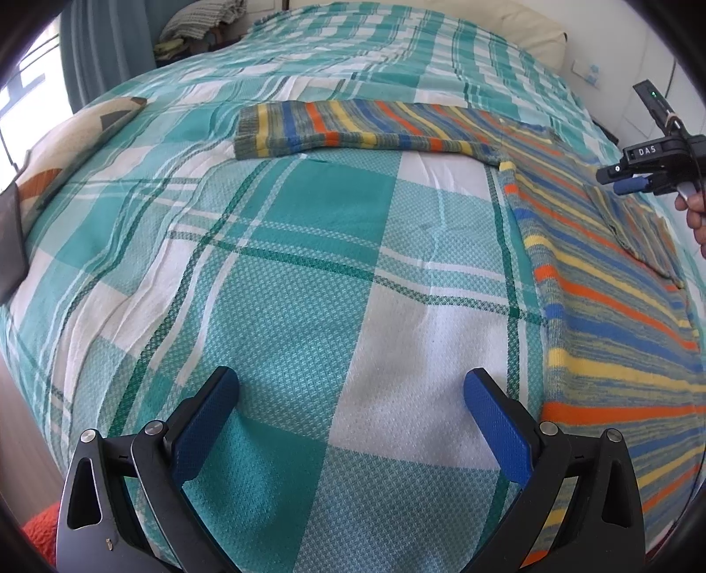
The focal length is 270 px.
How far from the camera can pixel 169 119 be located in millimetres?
241

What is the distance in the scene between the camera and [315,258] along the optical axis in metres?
0.134

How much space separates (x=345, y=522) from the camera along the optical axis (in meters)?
0.076

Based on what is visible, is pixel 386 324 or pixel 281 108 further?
pixel 281 108

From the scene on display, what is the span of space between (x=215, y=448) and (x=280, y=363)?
4.6 centimetres

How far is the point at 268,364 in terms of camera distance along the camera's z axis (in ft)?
0.346

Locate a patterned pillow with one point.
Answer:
[66, 150]

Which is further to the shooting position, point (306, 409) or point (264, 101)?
point (264, 101)

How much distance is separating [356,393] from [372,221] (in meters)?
0.095

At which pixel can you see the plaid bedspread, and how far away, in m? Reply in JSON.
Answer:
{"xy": [309, 273], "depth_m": 0.129}

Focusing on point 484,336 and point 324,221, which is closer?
point 484,336

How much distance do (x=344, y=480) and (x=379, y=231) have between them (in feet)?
0.404

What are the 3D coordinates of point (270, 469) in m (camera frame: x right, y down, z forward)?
(-0.030, 0.067, 0.084)

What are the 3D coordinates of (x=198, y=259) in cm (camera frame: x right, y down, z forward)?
(-8.2, -1.8, 13.1)

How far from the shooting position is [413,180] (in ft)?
0.579

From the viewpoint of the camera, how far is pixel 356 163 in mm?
183

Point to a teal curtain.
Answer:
(102, 53)

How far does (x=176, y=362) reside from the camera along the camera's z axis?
0.102m

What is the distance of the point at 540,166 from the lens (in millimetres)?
217

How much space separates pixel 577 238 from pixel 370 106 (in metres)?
0.237
